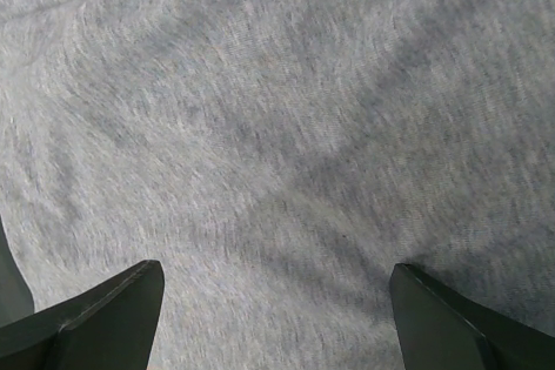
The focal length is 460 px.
Range to the long heather-grey cotton tee?
a) 0.149 m b) 0.101 m
a
